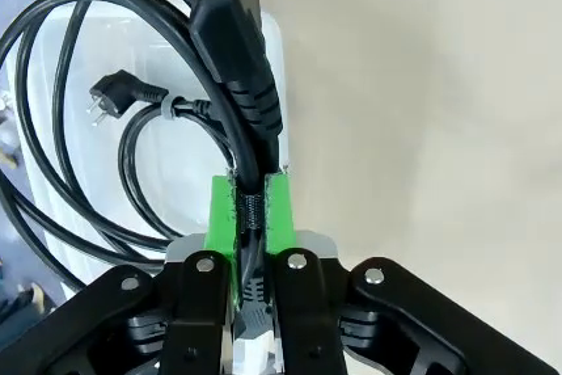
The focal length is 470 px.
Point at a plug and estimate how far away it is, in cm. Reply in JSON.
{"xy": [118, 89], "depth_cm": 39.3}
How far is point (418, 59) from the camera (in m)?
0.32
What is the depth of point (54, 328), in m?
0.09
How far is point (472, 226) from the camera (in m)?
0.35
